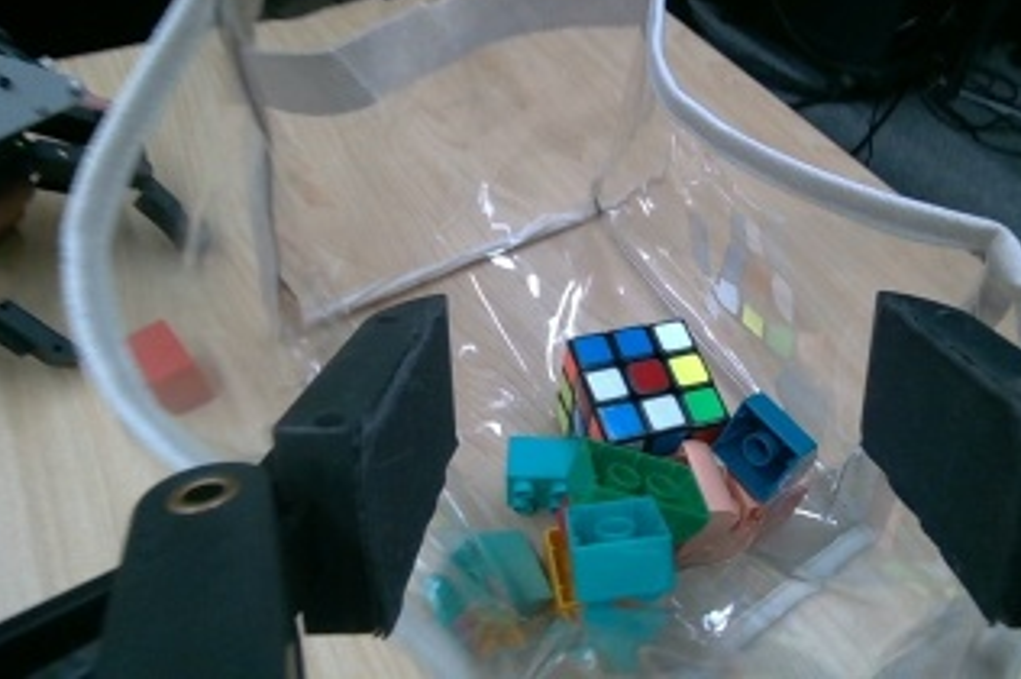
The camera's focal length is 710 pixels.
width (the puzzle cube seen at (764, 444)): 0.04 metres
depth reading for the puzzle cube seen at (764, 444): 0.29 metres
